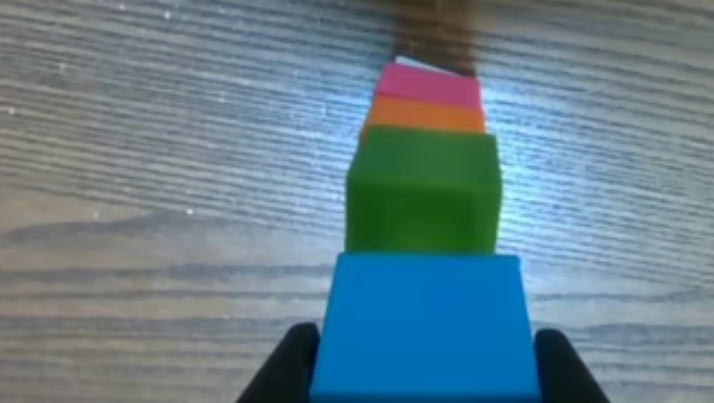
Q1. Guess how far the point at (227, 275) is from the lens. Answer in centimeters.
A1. Approximately 25.0 centimeters

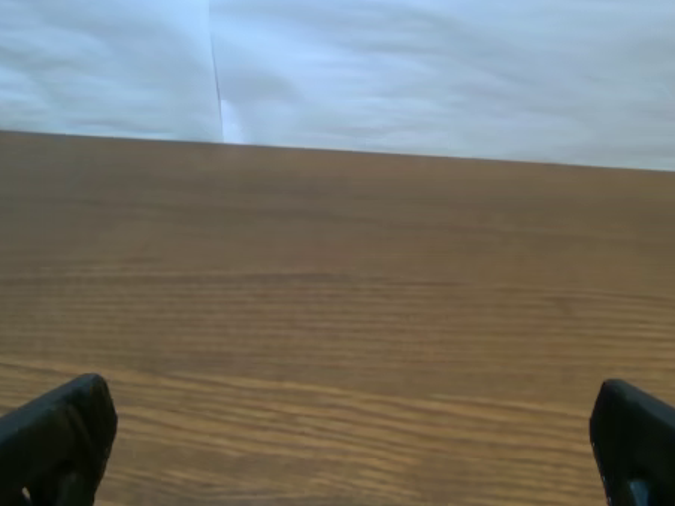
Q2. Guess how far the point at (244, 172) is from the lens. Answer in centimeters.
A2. Approximately 58.7 centimeters

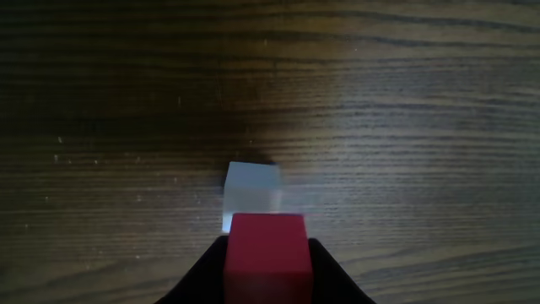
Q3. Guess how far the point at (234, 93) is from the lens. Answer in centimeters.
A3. Approximately 13.1 centimeters

